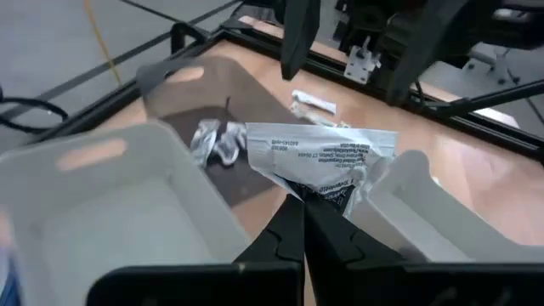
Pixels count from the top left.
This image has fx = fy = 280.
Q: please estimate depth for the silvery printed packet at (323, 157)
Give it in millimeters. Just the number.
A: 100
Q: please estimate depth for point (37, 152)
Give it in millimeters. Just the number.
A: 223
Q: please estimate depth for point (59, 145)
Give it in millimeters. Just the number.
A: 231
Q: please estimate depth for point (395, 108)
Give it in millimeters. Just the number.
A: 575
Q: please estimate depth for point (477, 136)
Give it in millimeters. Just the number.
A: 565
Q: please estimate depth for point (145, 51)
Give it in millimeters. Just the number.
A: 2138
